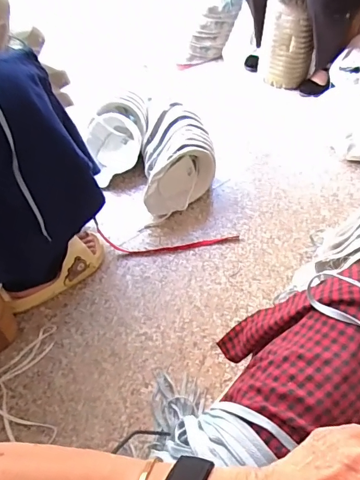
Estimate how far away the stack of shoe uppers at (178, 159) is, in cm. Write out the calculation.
Edges: (158, 101), (163, 217)
True span: about 32.9 cm
Span in pixels = sqrt((163 - 158)^2 + (217 - 101)^2) = 116 px
Focal length: about 400 px
Distance from the camera = focal length * true span / span in pixels = 400 * 32.9 / 116 = 113.4 cm
